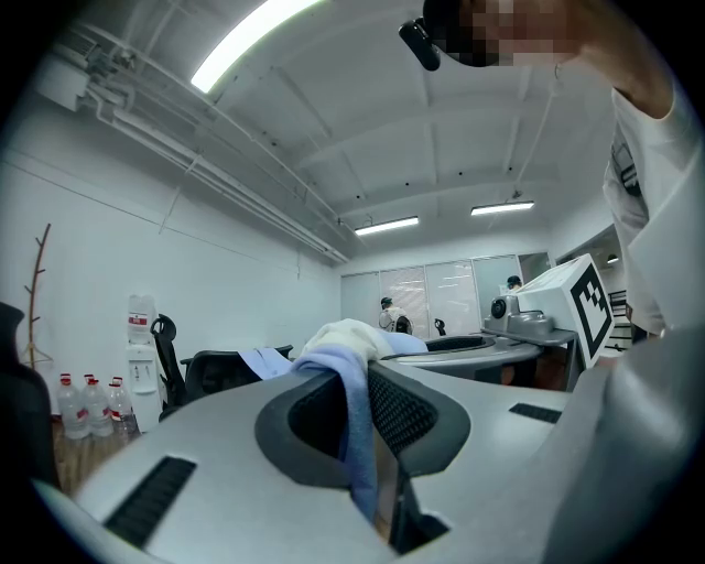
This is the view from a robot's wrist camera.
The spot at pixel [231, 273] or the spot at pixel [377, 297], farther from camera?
The spot at pixel [377, 297].
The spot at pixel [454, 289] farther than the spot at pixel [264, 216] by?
3.3 feet.
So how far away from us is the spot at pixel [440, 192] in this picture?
8.9 feet.
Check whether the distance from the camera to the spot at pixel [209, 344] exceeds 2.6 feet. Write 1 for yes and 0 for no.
1
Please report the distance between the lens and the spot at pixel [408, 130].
6.2 feet.
